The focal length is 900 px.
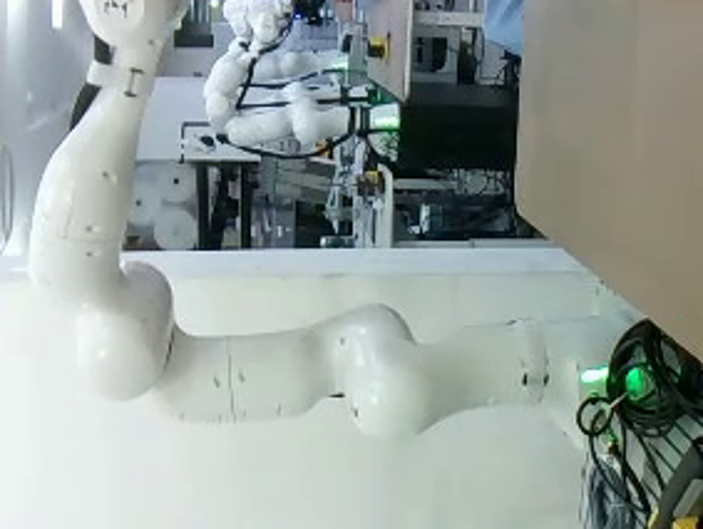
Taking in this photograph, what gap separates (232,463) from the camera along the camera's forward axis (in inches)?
80.43

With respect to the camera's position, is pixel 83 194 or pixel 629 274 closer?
pixel 629 274

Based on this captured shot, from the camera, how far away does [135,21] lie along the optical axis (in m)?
0.89

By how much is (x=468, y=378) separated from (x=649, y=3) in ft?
1.69

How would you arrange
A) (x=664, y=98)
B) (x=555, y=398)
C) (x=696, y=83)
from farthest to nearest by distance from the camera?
1. (x=555, y=398)
2. (x=664, y=98)
3. (x=696, y=83)

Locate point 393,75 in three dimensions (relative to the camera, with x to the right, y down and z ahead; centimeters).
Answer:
(12.8, -61.9, 291.3)

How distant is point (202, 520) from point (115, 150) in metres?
1.31

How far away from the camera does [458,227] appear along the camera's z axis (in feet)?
11.72

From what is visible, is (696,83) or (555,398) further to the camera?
(555,398)

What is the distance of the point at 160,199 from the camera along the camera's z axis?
4.86 meters

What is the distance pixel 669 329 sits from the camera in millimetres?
811

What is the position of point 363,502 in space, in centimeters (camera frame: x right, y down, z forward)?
(1.9, 56.1, 208.1)

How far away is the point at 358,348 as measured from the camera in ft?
3.63

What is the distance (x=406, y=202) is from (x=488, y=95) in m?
0.57

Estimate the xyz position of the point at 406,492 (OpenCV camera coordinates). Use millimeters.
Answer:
(120, 540, 2084)

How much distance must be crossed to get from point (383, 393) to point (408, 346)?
7.2 centimetres

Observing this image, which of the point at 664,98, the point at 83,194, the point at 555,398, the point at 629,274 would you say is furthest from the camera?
the point at 555,398

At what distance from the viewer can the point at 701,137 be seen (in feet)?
2.43

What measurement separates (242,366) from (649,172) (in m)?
0.55

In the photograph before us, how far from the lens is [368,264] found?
212.4 cm

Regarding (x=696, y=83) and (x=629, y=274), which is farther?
(x=629, y=274)

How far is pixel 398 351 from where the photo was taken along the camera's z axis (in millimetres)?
1101

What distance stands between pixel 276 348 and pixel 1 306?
3.580 feet
